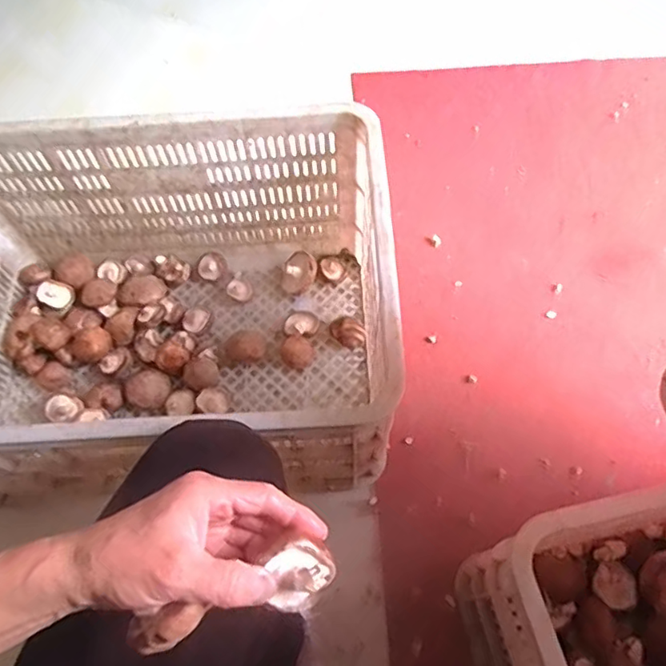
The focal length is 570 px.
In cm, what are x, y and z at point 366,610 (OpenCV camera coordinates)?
(4.2, 35.0, 71.4)

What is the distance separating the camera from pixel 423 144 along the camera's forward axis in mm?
1036

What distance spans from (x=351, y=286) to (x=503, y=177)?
355 mm

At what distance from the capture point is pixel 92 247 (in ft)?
2.95

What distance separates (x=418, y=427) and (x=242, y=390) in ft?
0.86

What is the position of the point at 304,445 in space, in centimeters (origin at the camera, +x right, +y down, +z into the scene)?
(-3.1, 12.3, 61.7)

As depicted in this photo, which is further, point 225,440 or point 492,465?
point 492,465

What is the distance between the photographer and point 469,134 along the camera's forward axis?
1049 mm

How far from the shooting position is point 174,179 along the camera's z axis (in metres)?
0.78

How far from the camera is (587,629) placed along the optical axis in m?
0.62

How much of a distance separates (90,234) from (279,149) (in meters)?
0.35

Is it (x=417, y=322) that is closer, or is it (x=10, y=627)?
(x=10, y=627)

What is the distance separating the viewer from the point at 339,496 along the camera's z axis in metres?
0.78

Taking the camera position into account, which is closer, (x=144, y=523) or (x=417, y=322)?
(x=144, y=523)

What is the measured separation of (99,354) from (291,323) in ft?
0.94

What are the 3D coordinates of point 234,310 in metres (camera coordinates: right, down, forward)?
(-0.158, -0.036, 0.903)

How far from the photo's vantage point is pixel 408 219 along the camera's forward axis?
963mm

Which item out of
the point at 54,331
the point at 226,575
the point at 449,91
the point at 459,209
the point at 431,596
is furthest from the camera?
the point at 449,91

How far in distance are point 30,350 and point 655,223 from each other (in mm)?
1020

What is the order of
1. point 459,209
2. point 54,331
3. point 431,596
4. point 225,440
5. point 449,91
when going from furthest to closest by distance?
point 449,91 → point 459,209 → point 54,331 → point 431,596 → point 225,440

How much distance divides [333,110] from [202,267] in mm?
346

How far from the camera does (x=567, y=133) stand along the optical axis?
1.04 m

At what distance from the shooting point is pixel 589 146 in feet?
3.38
